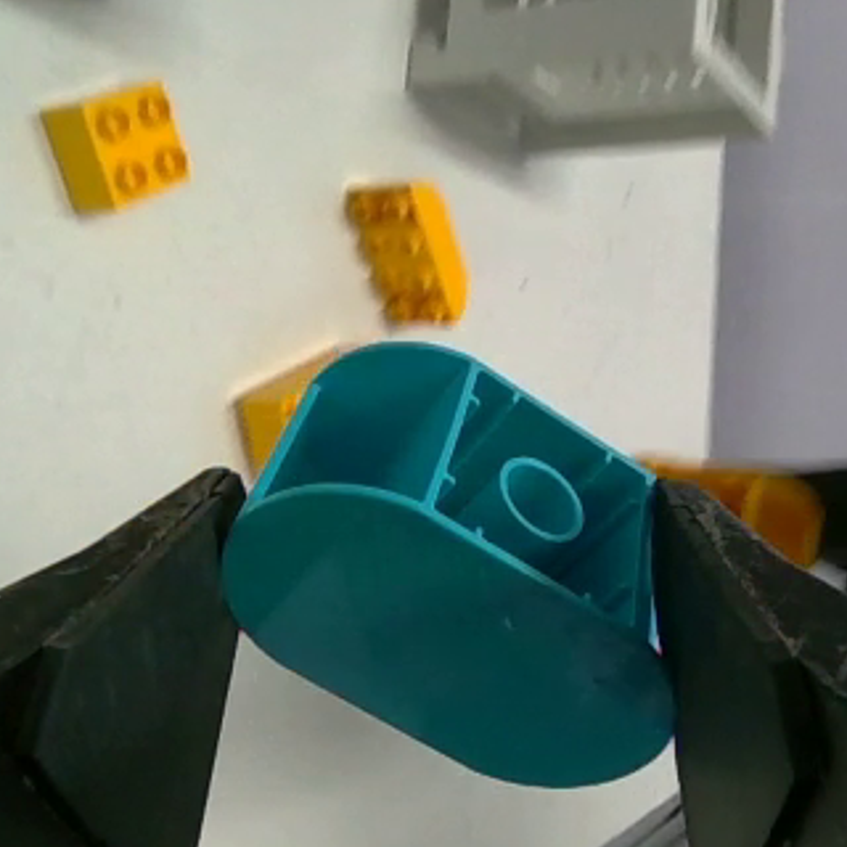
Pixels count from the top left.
[INFO] the yellow square lego located at (117,146) observed depth: 0.301 meters.
[INFO] width (the yellow square lego located at (117,146)): 0.036 meters.
